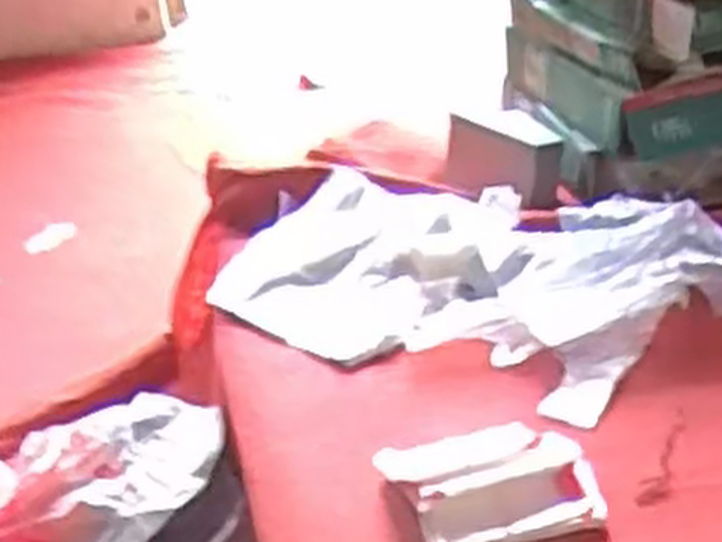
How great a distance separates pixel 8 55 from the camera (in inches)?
102.64

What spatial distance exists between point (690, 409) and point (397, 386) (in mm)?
244

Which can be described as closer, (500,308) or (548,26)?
(500,308)

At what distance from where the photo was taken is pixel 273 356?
3.509 feet

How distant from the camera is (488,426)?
93.4cm

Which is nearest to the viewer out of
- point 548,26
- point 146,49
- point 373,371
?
point 373,371

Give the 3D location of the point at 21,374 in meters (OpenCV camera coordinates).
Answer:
(-0.391, 0.122, 1.427)

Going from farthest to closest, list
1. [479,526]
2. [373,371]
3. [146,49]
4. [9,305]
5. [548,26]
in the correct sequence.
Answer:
[146,49]
[9,305]
[548,26]
[373,371]
[479,526]

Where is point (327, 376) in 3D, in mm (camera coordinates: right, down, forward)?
(-27, 92, 1040)

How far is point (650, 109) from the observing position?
47.97 inches

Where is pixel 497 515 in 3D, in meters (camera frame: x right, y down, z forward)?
(0.096, 0.171, 0.815)

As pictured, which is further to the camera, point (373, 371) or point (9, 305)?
point (9, 305)

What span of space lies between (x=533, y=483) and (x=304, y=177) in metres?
0.534

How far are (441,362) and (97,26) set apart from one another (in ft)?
5.727

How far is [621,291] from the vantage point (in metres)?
1.010

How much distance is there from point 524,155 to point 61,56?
1.574 m

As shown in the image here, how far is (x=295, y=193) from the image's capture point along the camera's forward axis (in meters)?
1.238

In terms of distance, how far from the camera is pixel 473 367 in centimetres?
100.2

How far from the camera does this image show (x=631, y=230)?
1054mm

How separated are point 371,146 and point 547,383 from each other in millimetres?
524

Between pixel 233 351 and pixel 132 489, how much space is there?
0.516 ft

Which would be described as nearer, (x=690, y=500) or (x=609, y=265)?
(x=690, y=500)

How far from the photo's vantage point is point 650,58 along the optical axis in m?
1.191
